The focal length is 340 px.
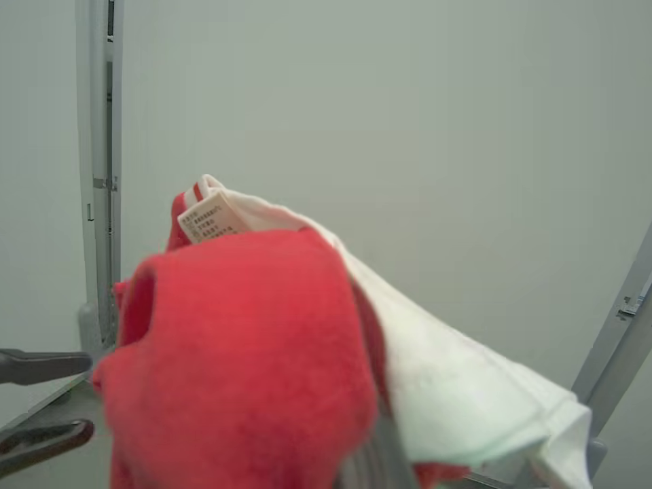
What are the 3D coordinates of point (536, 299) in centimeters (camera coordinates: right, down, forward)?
(34.3, 9.1, 57.9)

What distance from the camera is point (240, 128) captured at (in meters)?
0.60

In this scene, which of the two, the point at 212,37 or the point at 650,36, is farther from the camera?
the point at 212,37

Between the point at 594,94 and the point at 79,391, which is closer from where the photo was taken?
the point at 594,94

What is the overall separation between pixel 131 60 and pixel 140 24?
0.07 m

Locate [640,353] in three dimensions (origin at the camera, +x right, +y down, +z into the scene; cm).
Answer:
(50.0, 17.4, 56.5)

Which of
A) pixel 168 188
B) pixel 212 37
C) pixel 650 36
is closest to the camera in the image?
pixel 650 36

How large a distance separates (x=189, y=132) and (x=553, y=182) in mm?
625

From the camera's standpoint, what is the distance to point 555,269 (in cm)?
56.3

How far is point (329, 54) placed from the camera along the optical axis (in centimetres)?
53.3

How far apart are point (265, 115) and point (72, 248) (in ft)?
1.47

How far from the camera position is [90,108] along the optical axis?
580mm

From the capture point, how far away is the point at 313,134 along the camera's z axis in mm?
577

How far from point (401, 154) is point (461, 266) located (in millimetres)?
215

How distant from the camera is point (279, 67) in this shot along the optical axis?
21.80 inches

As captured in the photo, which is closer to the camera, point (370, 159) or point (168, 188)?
point (370, 159)

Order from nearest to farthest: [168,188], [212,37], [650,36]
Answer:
[650,36] → [212,37] → [168,188]

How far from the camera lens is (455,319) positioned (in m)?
0.61

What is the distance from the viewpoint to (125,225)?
0.72 metres

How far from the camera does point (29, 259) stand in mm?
506

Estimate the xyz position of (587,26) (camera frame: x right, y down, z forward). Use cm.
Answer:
(35.0, -29.2, 46.3)

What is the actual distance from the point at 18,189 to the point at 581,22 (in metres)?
0.85

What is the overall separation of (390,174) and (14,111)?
23.17 inches
